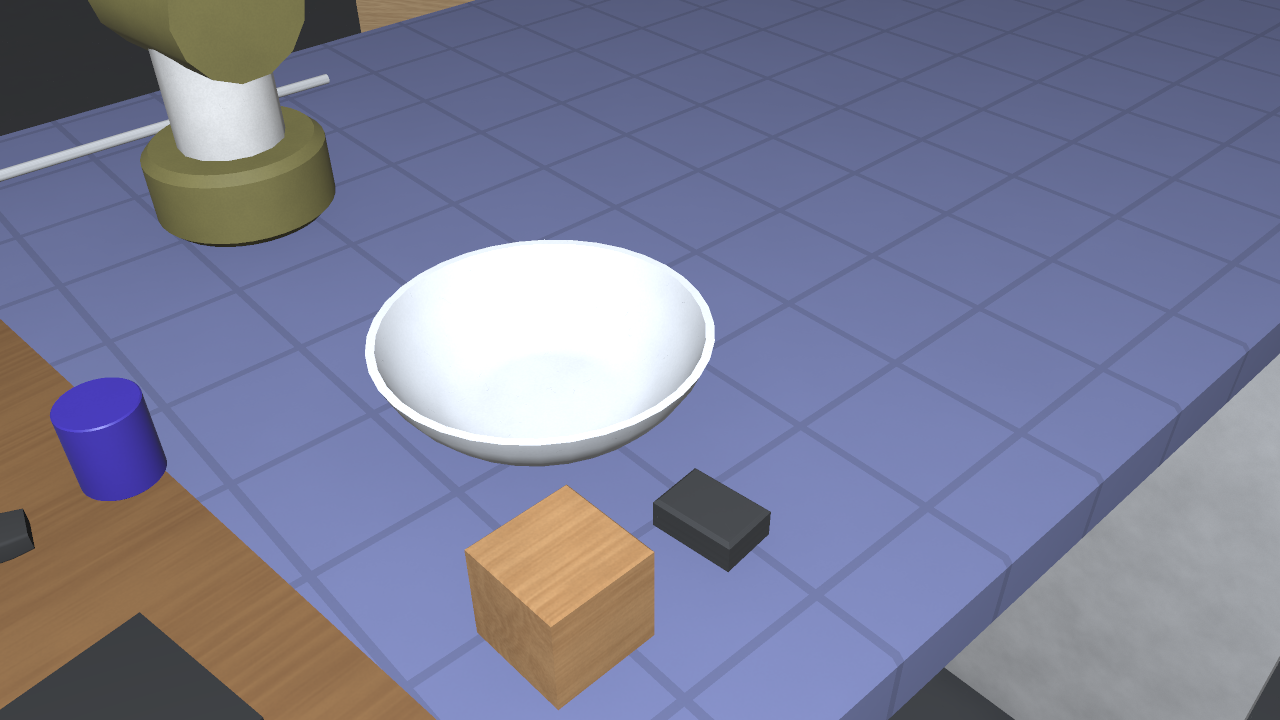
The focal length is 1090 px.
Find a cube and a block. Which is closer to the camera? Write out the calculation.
Cube: pixel (562, 593), depth ≈ 27.3 cm
Block: pixel (711, 519), depth ≈ 32.5 cm
Compare the depths: 27.3 < 32.5
Closer: cube
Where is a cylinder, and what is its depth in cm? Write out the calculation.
Pixel: (109, 438)
Edge pixels: (86, 382), (134, 495)
Apparent size = √((134 − 86)² + (495 − 382)²) = 123 px
Actual size ≈ 3.9 cm
Depth = focal length × actual size ÷ apparent size = 1090 × 3.9 ÷ 123 = 34.6 cm
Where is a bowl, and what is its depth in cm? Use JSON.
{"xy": [540, 350], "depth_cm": 40.7}
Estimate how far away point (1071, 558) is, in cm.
117.0
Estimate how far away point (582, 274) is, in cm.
41.3
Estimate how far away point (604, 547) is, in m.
0.286
